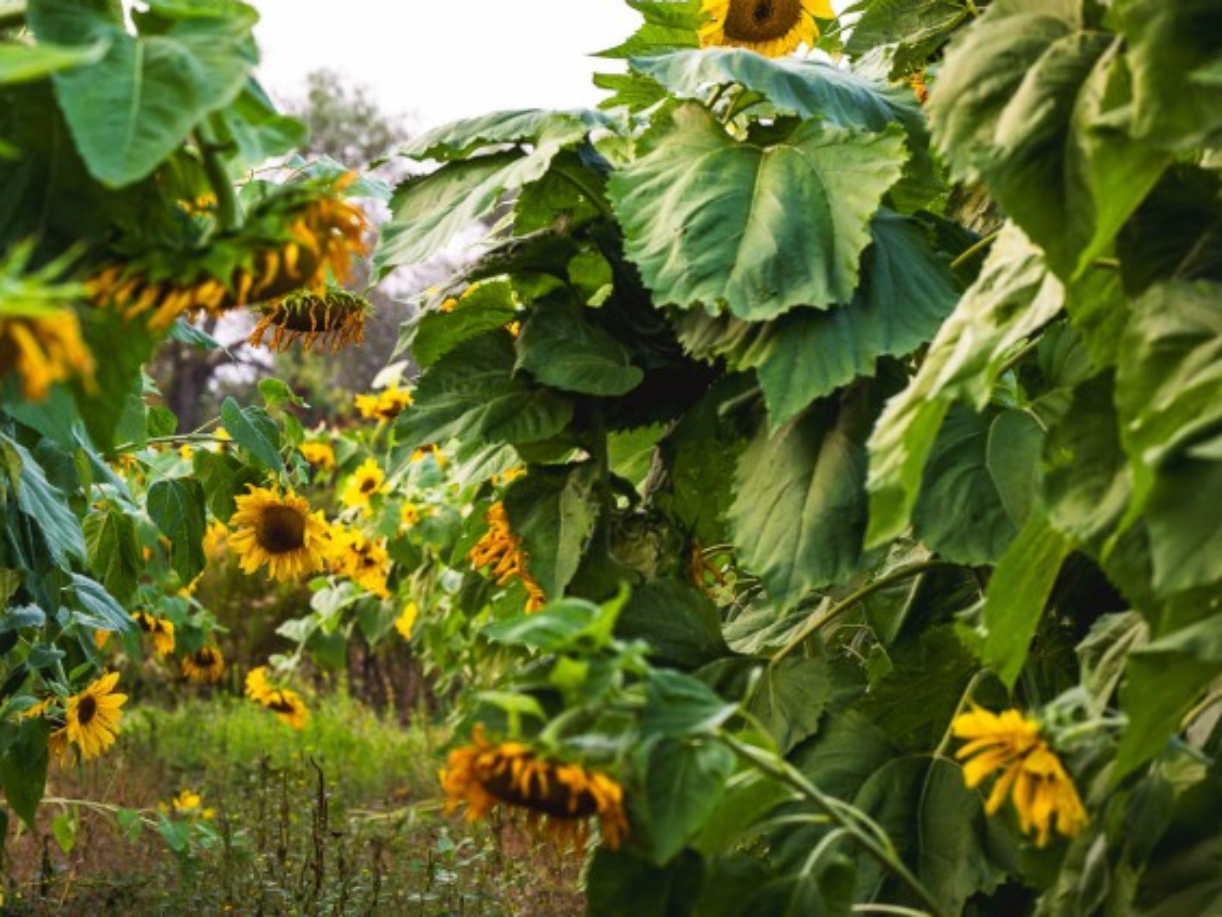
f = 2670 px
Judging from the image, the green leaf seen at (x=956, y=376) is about 0.30 meters long.
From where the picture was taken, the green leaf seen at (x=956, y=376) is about 2.31 meters away.
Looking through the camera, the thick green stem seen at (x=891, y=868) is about 2.34 meters away.
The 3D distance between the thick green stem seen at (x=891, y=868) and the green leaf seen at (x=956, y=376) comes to 0.43 meters.
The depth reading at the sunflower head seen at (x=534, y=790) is 2.11 meters.
